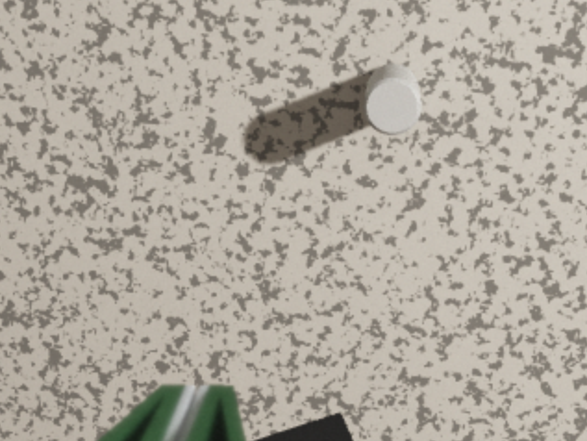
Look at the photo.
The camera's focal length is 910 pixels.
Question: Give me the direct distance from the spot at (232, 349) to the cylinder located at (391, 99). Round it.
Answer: 15 cm

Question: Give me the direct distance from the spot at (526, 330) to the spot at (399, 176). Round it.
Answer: 9 cm

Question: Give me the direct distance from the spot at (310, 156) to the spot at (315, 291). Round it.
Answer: 6 cm

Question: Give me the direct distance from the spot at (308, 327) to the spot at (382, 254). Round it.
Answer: 5 cm

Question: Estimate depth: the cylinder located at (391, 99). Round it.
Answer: 33 cm

